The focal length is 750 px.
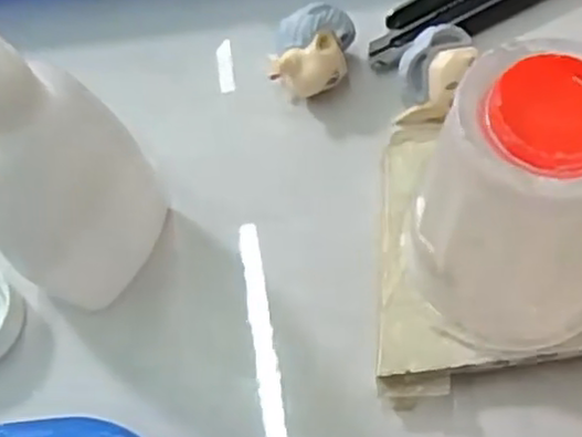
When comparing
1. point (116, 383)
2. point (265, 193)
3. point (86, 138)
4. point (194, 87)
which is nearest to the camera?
point (86, 138)

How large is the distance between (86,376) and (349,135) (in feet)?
0.344

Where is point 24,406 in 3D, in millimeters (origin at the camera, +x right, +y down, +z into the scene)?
(-70, 50, 201)

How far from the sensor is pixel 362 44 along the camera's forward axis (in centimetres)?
24.9

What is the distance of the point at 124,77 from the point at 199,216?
0.061 meters

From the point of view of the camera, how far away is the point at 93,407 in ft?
0.651

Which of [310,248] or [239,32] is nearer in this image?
[310,248]

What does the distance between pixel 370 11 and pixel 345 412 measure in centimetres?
13.7

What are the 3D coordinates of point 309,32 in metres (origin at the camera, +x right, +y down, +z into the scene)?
(0.006, -0.056, 0.229)

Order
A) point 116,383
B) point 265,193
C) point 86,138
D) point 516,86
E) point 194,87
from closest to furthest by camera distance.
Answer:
point 516,86 → point 86,138 → point 116,383 → point 265,193 → point 194,87

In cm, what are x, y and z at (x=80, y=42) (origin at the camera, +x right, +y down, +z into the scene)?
(-7.1, -5.9, 26.4)

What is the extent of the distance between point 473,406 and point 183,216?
0.328ft

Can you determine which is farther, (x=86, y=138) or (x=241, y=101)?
(x=241, y=101)

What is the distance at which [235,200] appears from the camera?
0.742 ft

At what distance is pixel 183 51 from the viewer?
25.9 centimetres

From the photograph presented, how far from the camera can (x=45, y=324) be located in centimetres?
21.0

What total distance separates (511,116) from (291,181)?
93 mm

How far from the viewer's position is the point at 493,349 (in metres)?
0.186

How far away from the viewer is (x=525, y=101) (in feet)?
0.488

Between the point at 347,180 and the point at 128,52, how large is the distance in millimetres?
91

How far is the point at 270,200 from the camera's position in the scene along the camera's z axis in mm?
225

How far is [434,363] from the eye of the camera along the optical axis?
0.187m
